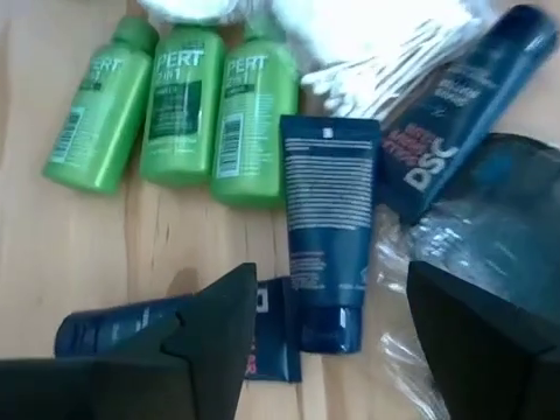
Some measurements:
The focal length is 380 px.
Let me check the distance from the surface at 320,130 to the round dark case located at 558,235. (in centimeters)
Best guess: 10.3cm.
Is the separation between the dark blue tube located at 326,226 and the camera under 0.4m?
Yes.
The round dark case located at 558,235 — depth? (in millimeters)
Estimated at 136mm.
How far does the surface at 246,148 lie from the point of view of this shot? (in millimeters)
169mm.
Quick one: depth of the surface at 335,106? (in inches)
6.9in, roughly.
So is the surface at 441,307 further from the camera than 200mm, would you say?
No.
